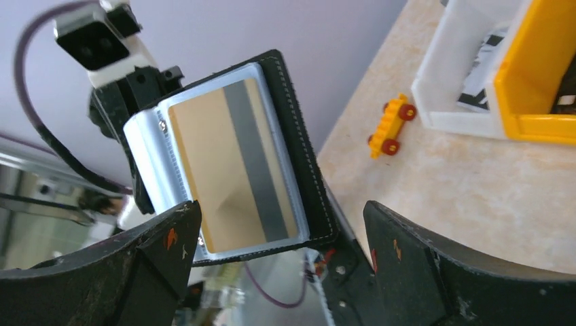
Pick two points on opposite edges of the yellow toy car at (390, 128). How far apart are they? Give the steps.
Physical span: about 11.2 cm
Edges: (376, 157), (406, 97)
Span in pixels = sqrt((406 - 376)^2 + (157 - 97)^2) = 67 px
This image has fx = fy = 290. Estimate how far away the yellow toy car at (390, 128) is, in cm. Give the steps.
Distance = focal length * physical span / span in pixels = 290 * 11.2 / 67 = 48.5 cm
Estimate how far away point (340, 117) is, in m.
0.726
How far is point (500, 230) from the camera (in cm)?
30.8
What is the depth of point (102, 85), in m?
0.247
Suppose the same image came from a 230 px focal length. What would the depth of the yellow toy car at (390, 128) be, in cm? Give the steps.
Distance = focal length * physical span / span in pixels = 230 * 11.2 / 67 = 38.4 cm
